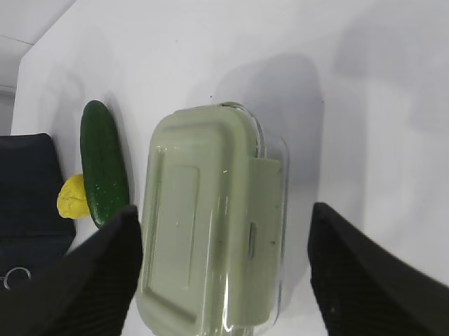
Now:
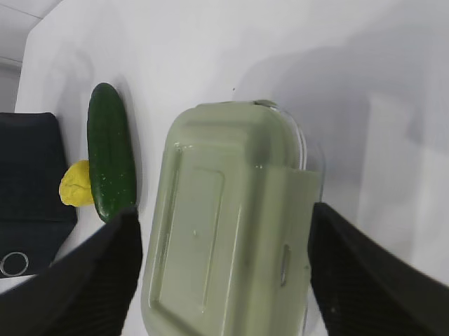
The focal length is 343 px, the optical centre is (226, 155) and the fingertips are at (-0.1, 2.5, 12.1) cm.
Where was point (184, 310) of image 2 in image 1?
[172, 291]
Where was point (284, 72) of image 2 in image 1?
[252, 78]
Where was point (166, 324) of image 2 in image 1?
[157, 306]
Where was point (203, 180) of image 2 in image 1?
[182, 176]
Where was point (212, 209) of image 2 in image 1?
[191, 200]
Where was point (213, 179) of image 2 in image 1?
[190, 174]
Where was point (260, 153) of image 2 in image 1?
[227, 147]
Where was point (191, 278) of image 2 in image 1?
[176, 263]
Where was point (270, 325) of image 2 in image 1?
[243, 293]
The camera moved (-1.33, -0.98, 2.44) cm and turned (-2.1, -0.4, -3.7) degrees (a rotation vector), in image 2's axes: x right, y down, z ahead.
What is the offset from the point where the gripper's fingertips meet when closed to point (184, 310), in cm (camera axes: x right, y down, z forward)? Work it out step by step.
In image 1: (172, 291)
Lens distortion: small
With the camera's turn undone = (172, 291) rotated by (2.1, 0.4, 3.7) degrees = (167, 273)
Shift in y = 273 - 310 = -37 px
Pixels from centre = 273 - 155 = 118 px
Depth = (focal length * move down - pixels from centre * move ahead) / shift = (343 * (-0.98) - 118 * 2.44) / (-37) = (-336.14 - 287.92) / (-37) = -624.06 / (-37) = 16.9 cm
Right of the camera = (x - centre x) * depth / focal length = (184 - 226) * 16.9 / 343 = -2.1 cm
Down from the camera = (y - centre y) * depth / focal length = (310 - 155) * 16.9 / 343 = 7.6 cm
Offset = (right, down, depth) - fingertips = (-2.1, 7.6, 16.9) - (-0.1, 2.5, 12.1) = (-2.0, 5.1, 4.8) cm
Between the fingers? no
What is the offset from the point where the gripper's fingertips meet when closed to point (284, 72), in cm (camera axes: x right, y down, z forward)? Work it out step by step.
In image 1: (252, 78)
Lens distortion: small
With the camera's turn undone = (252, 78) rotated by (2.1, 0.4, 3.7) degrees = (260, 67)
Shift in x = 260 - 284 = -24 px
Pixels from centre = 260 - 226 = 34 px
Depth = (focal length * move right - pixels from centre * move ahead) / shift = (343 * (-1.33) - 34 * 2.44) / (-24) = (-456.19 - 82.96) / (-24) = -539.15 / (-24) = 22.5 cm
Right of the camera = (x - centre x) * depth / focal length = (284 - 226) * 22.5 / 343 = 3.8 cm
Down from the camera = (y - centre y) * depth / focal length = (72 - 155) * 22.5 / 343 = -5.4 cm
Offset = (right, down, depth) - fingertips = (3.8, -5.4, 22.5) - (-0.1, 2.5, 12.1) = (3.9, -7.9, 10.4) cm
Between the fingers? no
